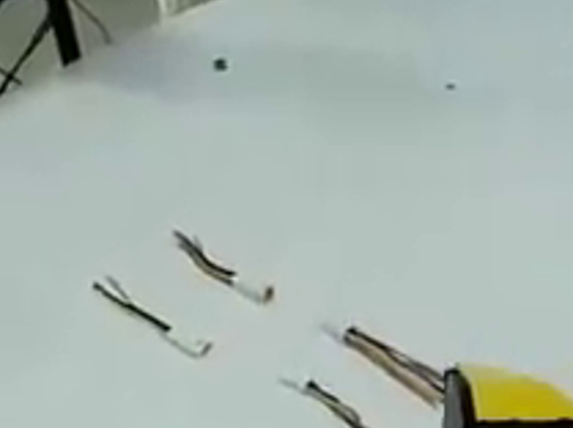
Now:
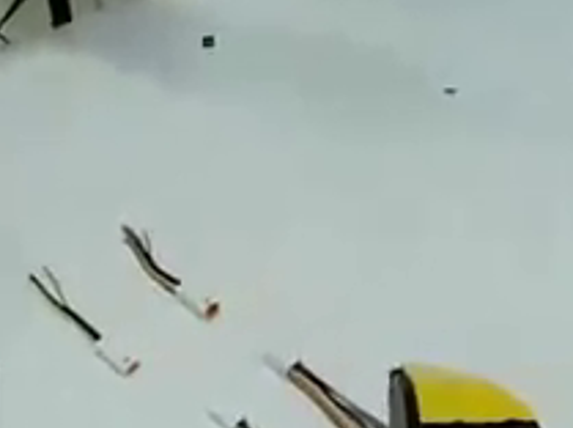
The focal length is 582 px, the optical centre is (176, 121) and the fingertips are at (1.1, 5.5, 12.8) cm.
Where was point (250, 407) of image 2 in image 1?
[316, 370]
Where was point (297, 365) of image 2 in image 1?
[352, 330]
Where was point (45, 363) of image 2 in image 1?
[117, 355]
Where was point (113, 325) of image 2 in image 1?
[179, 316]
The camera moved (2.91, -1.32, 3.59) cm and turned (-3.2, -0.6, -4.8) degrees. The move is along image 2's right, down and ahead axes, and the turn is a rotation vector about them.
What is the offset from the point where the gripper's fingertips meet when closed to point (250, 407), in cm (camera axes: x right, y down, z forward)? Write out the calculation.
Match in image 1: (316, 370)
Lens distortion: large, but it mostly cancels out here
Corrected for the turn = (316, 370) rotated by (3.2, 0.6, 4.8) degrees = (300, 344)
Shift in y = 344 − 407 = -63 px
Pixels from centre = 344 − 121 = 223 px
Depth = (focal length × move down − pixels from centre × move ahead) / shift = (582 × (-1.32) − 223 × 3.59) / (-63) = (-768.24 − 800.57) / (-63) = -1568.81 / (-63) = 24.9 cm
Right of the camera ≈ 3.5 cm
Down from the camera ≈ 13.5 cm
From the fingertips = (right, down, depth) − fingertips = (3.5, 13.5, 24.9) − (1.1, 5.5, 12.8) = (2.4, 8.0, 12.1) cm
Is that point where the fingertips would close? no
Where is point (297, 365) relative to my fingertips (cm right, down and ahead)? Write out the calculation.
Match in image 1: (352, 330)
Lens distortion: large, but it mostly cancels out here
Corrected for the turn = (352, 330) rotated by (3.2, 0.6, 4.8) degrees = (339, 308)
Shift in y = 308 − 365 = -57 px
Pixels from centre = 308 − 121 = 187 px
Depth = (focal length × move down − pixels from centre × move ahead) / shift = (582 × (-1.32) − 187 × 3.59) / (-57) = (-768.24 − 671.33) / (-57) = -1439.57 / (-57) = 25.3 cm
Right of the camera ≈ 5.7 cm
Down from the camera ≈ 11.5 cm
From the fingertips = (right, down, depth) − fingertips = (5.7, 11.5, 25.3) − (1.1, 5.5, 12.8) = (4.6, 6.0, 12.5) cm
Is that point where the fingertips would close? no
